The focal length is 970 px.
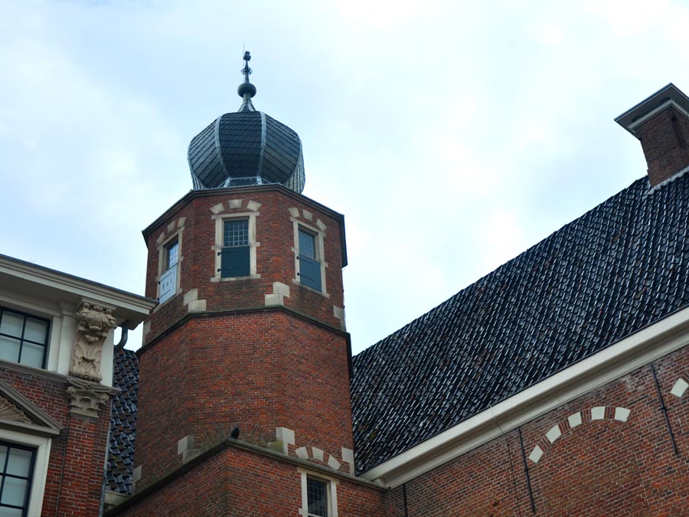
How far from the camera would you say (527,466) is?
54.2 feet

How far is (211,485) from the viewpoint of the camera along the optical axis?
16.5m

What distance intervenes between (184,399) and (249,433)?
1514 mm

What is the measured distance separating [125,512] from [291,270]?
5795mm

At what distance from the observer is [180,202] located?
21341mm

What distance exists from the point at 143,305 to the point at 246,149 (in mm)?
8059

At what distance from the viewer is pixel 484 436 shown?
17455mm

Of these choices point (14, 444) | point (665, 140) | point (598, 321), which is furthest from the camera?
point (665, 140)

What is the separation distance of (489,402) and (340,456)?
3140 millimetres

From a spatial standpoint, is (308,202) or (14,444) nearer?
(14,444)

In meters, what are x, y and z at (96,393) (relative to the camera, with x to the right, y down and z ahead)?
(-3.75, 2.04, 14.61)

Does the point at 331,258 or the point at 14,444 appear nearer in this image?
the point at 14,444

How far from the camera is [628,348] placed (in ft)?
51.1

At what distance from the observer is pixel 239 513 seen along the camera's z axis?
52.5 feet

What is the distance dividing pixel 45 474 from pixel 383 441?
26.0 feet

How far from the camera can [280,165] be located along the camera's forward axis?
22.9 meters

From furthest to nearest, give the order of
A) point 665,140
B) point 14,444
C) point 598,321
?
point 665,140
point 598,321
point 14,444

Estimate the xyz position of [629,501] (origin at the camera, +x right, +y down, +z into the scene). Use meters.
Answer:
(4.39, 3.73, 14.86)

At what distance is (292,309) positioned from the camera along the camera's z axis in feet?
63.8

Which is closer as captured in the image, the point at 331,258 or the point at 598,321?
the point at 598,321

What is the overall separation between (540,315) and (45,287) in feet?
32.0

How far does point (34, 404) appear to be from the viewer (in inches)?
548

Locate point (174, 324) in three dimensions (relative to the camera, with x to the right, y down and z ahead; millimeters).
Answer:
(-3454, 1335, 19575)
